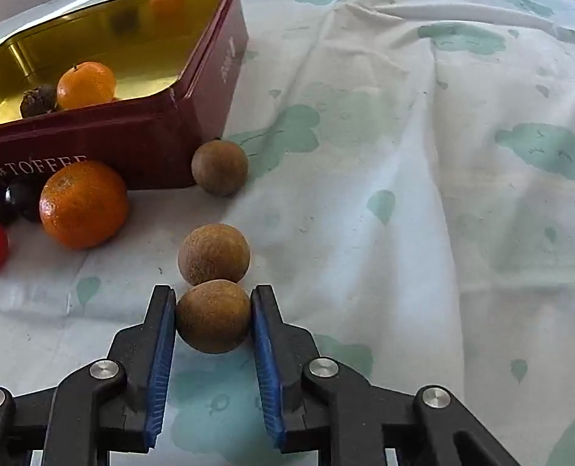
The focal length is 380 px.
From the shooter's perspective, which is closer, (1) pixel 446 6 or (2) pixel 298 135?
(2) pixel 298 135

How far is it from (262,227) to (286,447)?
0.10 meters

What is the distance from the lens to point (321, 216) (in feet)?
0.50

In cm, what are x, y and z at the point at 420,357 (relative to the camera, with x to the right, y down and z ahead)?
(4.1, 3.7, 10.4)

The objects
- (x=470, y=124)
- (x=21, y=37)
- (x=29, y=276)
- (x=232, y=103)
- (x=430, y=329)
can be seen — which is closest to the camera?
(x=430, y=329)

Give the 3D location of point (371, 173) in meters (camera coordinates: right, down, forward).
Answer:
(0.037, -0.025, 0.159)

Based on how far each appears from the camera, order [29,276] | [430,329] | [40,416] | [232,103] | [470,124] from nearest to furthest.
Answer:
[40,416] < [430,329] < [29,276] < [470,124] < [232,103]

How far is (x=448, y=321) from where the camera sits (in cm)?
10.7

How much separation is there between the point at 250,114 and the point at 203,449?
0.17m

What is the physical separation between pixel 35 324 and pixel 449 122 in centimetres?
22.0

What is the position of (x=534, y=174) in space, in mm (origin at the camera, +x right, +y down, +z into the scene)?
(123, -25, 156)

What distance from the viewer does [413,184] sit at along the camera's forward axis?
13.6cm

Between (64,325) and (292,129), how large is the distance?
138mm

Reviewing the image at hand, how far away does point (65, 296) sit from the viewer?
0.14 metres

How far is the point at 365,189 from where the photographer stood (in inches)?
6.07

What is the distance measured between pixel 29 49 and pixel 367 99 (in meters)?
0.33

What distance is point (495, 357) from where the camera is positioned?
0.364ft

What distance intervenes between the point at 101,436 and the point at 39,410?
16 millimetres

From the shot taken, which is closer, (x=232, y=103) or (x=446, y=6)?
(x=232, y=103)

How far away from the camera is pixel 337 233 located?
145mm

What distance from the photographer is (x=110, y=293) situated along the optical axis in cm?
13.9

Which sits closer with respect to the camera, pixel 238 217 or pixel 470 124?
pixel 238 217

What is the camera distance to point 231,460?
0.10 m
